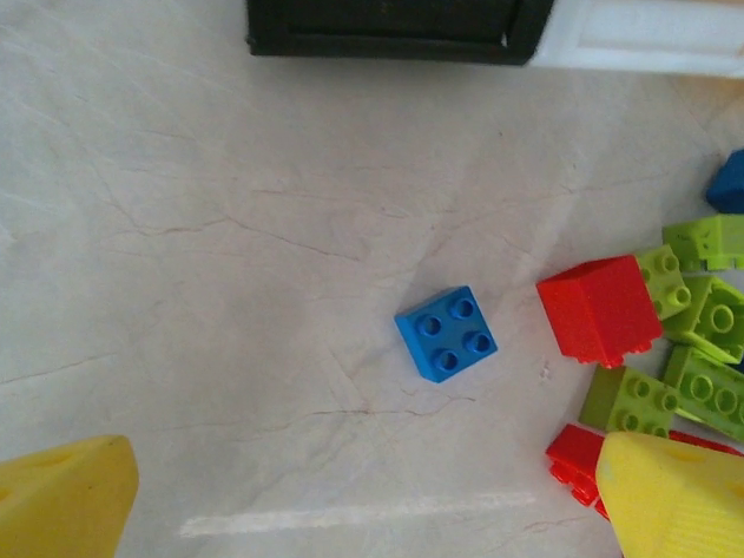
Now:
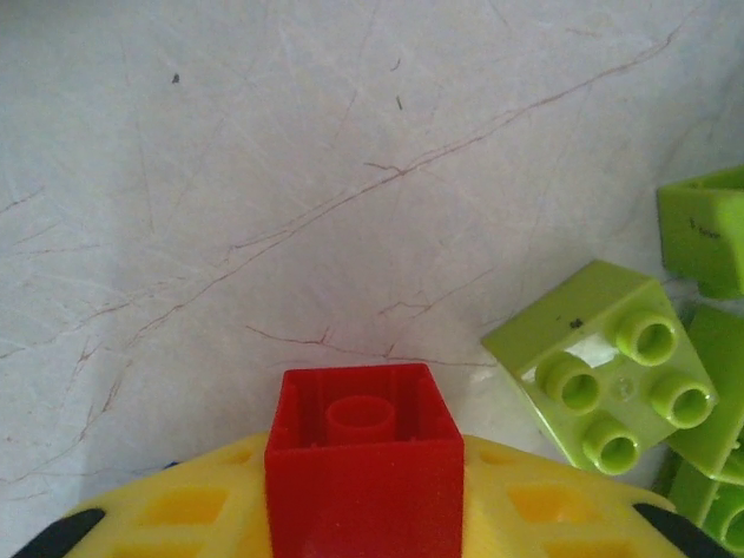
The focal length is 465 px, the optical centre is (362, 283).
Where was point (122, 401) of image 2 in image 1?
[441, 253]
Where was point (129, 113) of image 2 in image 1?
[482, 140]
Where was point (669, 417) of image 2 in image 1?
[674, 298]
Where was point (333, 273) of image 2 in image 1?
[539, 222]
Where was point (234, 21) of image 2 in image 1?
[525, 122]
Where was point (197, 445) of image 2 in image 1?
[466, 284]
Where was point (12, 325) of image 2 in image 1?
[410, 204]
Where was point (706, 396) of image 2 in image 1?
[688, 294]
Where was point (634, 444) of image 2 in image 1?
[662, 306]
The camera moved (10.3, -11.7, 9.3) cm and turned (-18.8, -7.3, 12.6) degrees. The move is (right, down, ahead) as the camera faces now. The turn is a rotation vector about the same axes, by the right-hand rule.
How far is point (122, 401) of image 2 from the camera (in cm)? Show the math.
Same point in image 1: (441, 253)
Lens distortion: small
Without the rotation = (441, 253) rotated by (18.8, 7.3, -12.6) degrees = (486, 62)
Disparity in x = 486 - 122 = 364 px
Pixels from centre = 486 - 362 = 124 px
Depth = (focal length * move right - pixels from centre * move ahead) / disparity = (465 * 10.3 - 124 * 9.3) / 364 = (4789.5 - 1153.2) / 364 = 3636.3 / 364 = 10.0 cm
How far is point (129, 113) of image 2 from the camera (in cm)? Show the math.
Same point in image 1: (482, 140)
Lens distortion: small
Without the rotation = (482, 140) rotated by (18.8, 7.3, -12.6) degrees = (516, -102)
Disparity in x = 516 - 129 = 387 px
Pixels from centre = 516 - 362 = 154 px
Depth = (focal length * move right - pixels from centre * move ahead) / disparity = (465 * 10.3 - 154 * 9.3) / 387 = (4789.5 - 1432.2) / 387 = 3357.3 / 387 = 8.7 cm
